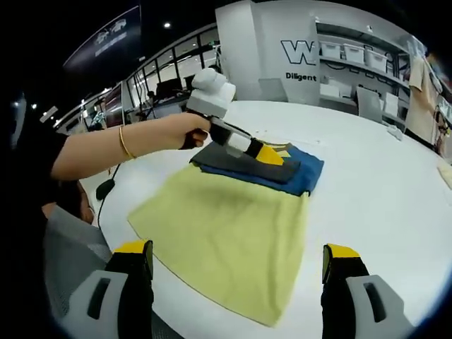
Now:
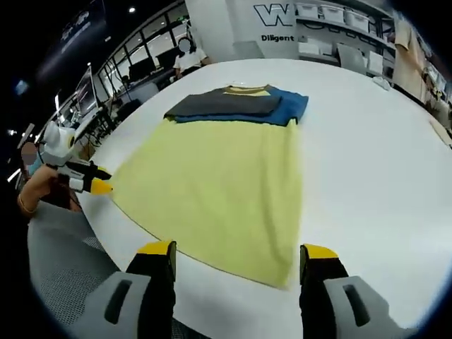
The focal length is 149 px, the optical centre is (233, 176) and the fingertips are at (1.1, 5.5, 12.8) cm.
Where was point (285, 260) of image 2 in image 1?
[279, 308]
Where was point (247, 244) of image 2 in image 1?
[249, 291]
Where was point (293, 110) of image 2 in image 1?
[308, 179]
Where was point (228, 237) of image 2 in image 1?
[235, 285]
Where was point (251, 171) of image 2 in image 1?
[263, 237]
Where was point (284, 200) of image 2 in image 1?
[286, 264]
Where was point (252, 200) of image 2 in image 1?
[260, 261]
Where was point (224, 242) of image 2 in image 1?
[231, 288]
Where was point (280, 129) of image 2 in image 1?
[294, 199]
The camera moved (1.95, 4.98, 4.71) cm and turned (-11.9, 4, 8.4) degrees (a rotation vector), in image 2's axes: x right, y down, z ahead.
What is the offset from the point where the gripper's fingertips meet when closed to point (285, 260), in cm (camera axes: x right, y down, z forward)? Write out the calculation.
Same point in image 1: (279, 308)
Lens distortion: too large to triangulate
Estimated depth ≈ 12.1 cm
Right of the camera ≈ 5.0 cm
Down from the camera ≈ 8.0 cm
From the fingertips = (right, down, depth) - fingertips = (5.0, 8.0, 12.1) - (1.1, 5.5, 12.8) = (3.9, 2.5, -0.7) cm
Is that point where the fingertips would close? no
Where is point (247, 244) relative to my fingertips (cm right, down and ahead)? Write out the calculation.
Same point in image 1: (249, 291)
Lens distortion: too large to triangulate
Estimated depth ≈ 14.0 cm
Right of the camera ≈ 1.4 cm
Down from the camera ≈ 6.9 cm
From the fingertips = (right, down, depth) - fingertips = (1.4, 6.9, 14.0) - (1.1, 5.5, 12.8) = (0.3, 1.4, 1.2) cm
Is that point where the fingertips would close? maybe
